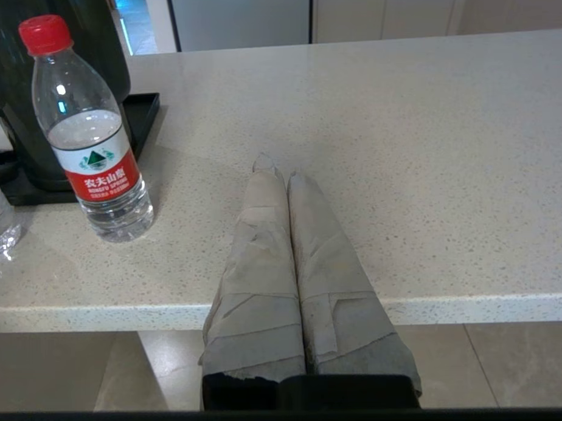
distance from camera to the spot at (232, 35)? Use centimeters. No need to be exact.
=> About 179 centimeters
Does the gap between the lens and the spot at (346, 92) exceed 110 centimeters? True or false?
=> False
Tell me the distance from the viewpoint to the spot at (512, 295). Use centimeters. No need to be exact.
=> About 33 centimeters
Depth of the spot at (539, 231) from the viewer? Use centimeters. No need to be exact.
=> About 38 centimeters
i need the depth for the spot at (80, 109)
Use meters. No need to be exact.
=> About 0.29 meters
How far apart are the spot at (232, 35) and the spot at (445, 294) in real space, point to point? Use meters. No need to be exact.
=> About 1.74 meters
